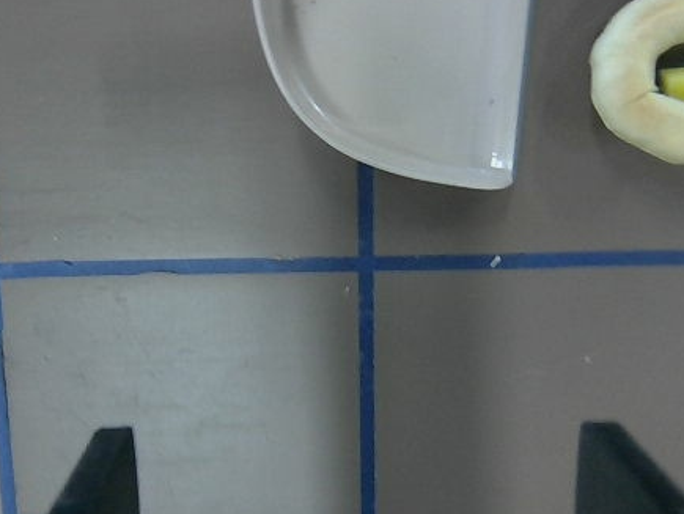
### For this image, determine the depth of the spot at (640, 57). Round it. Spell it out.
forty-two centimetres

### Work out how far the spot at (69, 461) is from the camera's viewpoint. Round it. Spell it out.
forty-seven centimetres

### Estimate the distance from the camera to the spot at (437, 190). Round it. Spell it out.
forty-six centimetres

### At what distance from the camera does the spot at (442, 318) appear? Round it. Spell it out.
forty-seven centimetres

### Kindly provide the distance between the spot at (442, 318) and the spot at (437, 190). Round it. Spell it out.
eight centimetres

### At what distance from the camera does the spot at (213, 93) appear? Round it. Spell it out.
forty-four centimetres

